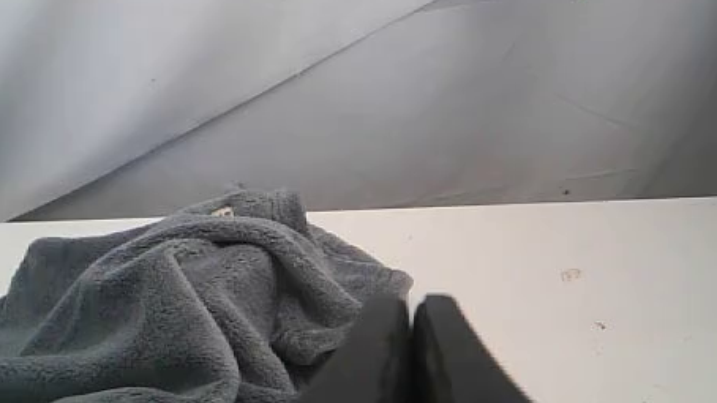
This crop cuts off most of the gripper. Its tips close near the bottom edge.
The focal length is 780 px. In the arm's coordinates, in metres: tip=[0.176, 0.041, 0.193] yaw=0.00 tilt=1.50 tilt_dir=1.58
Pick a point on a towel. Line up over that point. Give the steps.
Towel: at (133, 359)
Spot straight below the gripper: below the picture
Offset right in the picture ~ -0.156 m
Offset up in the picture ~ 0.241 m
Picture right, in the arm's axes = (cos(yaw), sin(yaw)) = (cos(0.00), sin(0.00)) = (1.000, 0.000)
Picture up, in the arm's axes = (-sin(yaw), cos(yaw)) = (0.000, 1.000)
Move = offset right * picture right + offset up * picture up = -0.156 * (1.000, 0.000) + 0.241 * (0.000, 1.000) = (-0.156, 0.241) m
New position = tip + move = (0.176, 0.041) + (-0.156, 0.241) = (0.020, 0.282) m
Distance to move = sqrt((-0.156)**2 + 0.241**2) = 0.287 m
Lined up before the move (within 0.02 m)? 0.287 >= 0.02, so no
